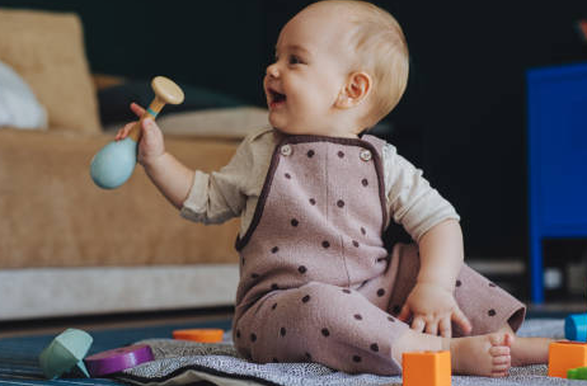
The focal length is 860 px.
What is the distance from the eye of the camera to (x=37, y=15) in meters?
2.49

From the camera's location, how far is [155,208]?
6.16ft

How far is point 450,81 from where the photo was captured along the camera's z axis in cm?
300

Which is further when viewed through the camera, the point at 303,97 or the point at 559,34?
the point at 559,34

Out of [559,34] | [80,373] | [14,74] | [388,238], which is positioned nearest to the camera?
[80,373]

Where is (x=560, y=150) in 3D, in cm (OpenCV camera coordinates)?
(72, -11, 229)

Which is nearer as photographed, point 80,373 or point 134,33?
point 80,373

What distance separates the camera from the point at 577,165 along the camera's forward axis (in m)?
2.26

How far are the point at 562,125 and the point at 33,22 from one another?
149cm

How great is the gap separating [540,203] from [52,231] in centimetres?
131

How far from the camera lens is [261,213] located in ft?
3.43

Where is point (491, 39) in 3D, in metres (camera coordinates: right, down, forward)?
(0.67, -0.52, 2.90)

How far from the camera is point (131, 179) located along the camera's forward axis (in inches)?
72.4

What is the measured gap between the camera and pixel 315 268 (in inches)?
39.8

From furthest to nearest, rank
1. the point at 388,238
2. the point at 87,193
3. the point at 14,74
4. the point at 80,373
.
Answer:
the point at 14,74
the point at 87,193
the point at 388,238
the point at 80,373

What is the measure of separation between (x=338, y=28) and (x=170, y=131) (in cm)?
119

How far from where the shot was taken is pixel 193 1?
3429 millimetres

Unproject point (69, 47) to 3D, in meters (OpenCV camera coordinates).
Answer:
(-0.65, -0.42, 2.49)

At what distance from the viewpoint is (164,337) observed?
1548mm

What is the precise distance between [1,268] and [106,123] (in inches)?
35.3

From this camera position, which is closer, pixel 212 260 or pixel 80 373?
pixel 80 373

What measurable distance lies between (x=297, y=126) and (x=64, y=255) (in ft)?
2.66

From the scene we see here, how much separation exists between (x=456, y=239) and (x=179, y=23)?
2502 mm
